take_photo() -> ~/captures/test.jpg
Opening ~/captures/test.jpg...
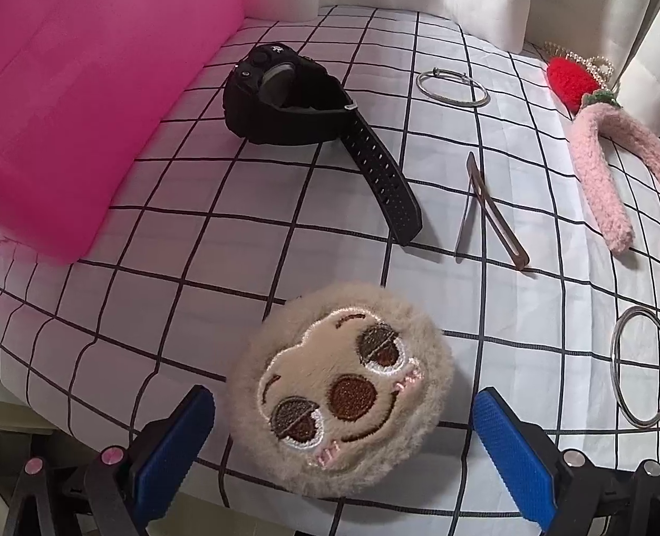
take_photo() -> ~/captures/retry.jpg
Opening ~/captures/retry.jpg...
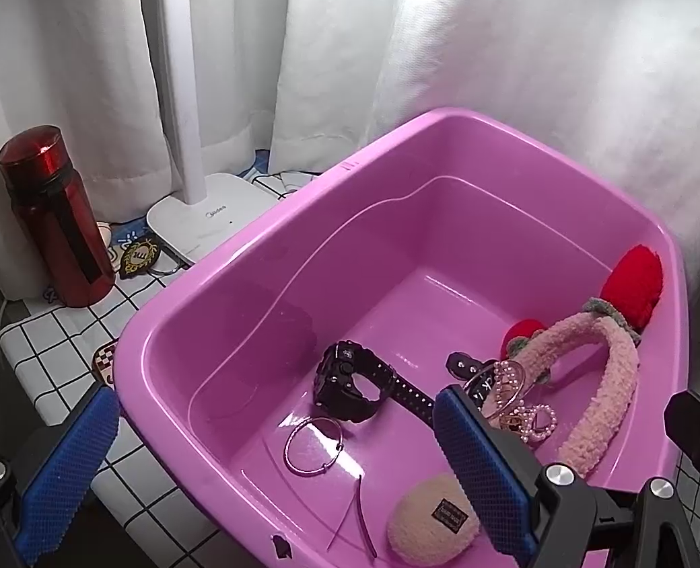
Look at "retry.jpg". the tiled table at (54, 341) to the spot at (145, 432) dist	0.291 m
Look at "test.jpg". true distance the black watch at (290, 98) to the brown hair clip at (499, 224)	0.142 m
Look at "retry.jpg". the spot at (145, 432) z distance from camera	0.129 m
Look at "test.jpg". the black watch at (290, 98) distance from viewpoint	0.180 m
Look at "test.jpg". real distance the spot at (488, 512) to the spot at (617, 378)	0.101 m
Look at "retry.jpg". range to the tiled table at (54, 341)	0.326 m
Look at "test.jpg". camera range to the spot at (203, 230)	0.157 m
